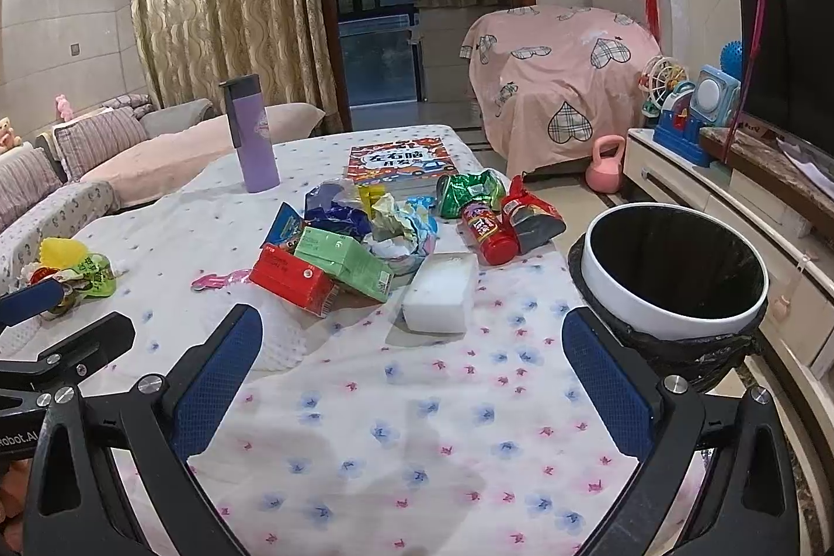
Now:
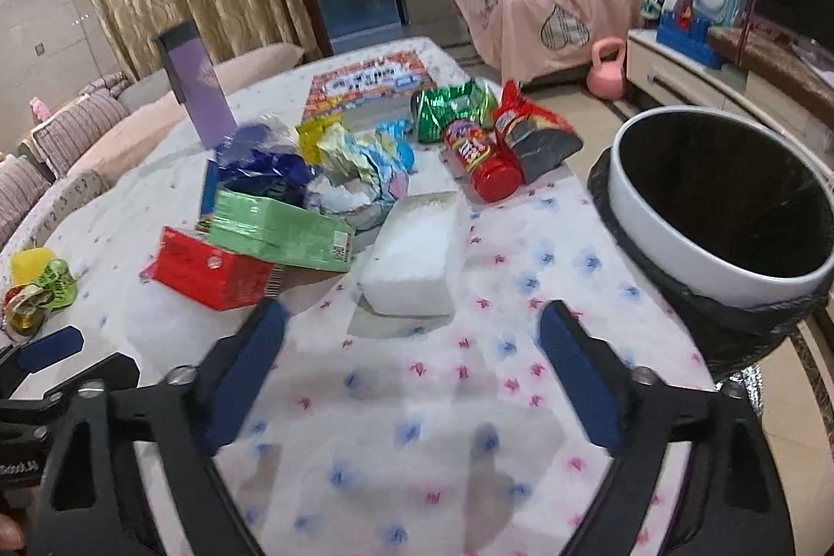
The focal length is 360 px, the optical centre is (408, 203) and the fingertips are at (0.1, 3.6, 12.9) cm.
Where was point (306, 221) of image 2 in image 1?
[366, 259]
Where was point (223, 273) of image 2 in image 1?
[313, 282]
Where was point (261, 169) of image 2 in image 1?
[339, 217]
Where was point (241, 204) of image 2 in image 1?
[327, 238]
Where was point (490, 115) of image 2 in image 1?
[499, 201]
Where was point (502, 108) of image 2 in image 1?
[509, 197]
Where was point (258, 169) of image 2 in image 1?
[337, 216]
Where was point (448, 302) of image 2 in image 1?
[463, 325]
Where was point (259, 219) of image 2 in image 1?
[342, 250]
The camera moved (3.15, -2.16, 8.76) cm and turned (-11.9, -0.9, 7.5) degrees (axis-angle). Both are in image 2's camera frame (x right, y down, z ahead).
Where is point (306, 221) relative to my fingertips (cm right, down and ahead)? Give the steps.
Same point in image 1: (366, 259)
Lens distortion: small
Without the rotation = (366, 259) rotated by (11.9, 0.9, -7.5) degrees = (375, 189)
Shift in x = 375 − 306 = 69 px
Pixels from centre = 375 − 408 = -33 px
Depth = (focal length × move right − pixels from centre × move ahead) ÷ shift = (360 × 3.15 − (-33) × 8.76) ÷ 69 = (1134 − (-289.08)) ÷ 69 = 1423.08 ÷ 69 = 20.6 cm
Right of the camera ≈ -6.0 cm
Down from the camera ≈ 1.0 cm
Offset = (right, down, depth) − fingertips = (-6.0, 1.0, 20.6) − (0.1, 3.6, 12.9) = (-6.1, -2.6, 7.7) cm
Would closing now pinch that exact spot? no
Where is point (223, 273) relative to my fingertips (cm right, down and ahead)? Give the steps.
Same point in image 1: (313, 282)
Lens distortion: too large to triangulate
Depth by eye ≈ 15.3 cm
Right of the camera ≈ -8.8 cm
Down from the camera ≈ 3.3 cm
Offset = (right, down, depth) − fingertips = (-8.8, 3.3, 15.3) − (0.1, 3.6, 12.9) = (-8.9, -0.3, 2.4) cm
Would closing now pinch that exact spot? no
